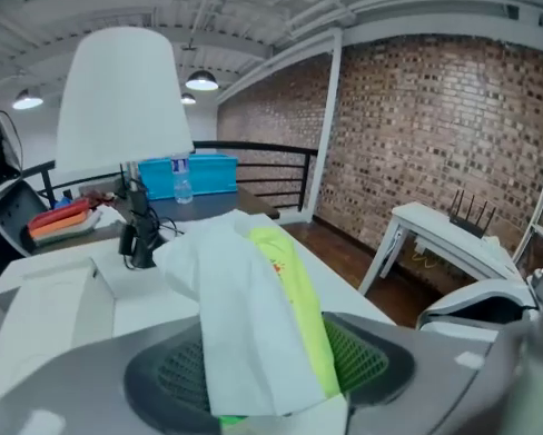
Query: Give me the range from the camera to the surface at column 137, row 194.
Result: about 0.8 ft
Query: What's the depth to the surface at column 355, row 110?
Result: about 5.4 ft
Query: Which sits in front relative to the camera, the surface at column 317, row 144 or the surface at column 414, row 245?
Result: the surface at column 414, row 245
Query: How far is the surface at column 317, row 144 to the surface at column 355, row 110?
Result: about 2.2 ft
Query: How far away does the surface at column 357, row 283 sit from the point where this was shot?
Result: about 4.7 ft
